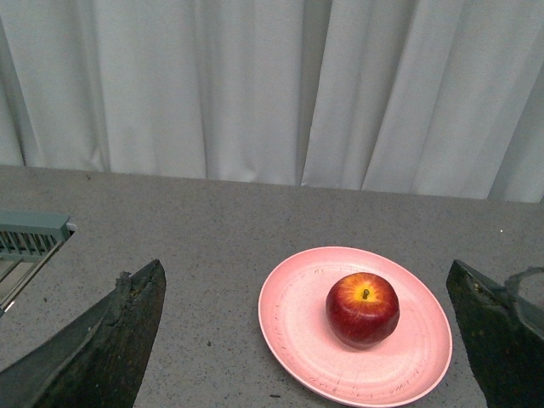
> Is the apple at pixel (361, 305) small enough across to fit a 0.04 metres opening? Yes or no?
no
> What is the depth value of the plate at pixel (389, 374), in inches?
I'd say 14.3 inches.
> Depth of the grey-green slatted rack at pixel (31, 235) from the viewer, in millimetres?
I'd estimate 576 millimetres.
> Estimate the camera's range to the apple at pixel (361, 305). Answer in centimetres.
Roughly 35.8 centimetres.
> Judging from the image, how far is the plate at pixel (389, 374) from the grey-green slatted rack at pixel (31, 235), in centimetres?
About 59.5 centimetres.
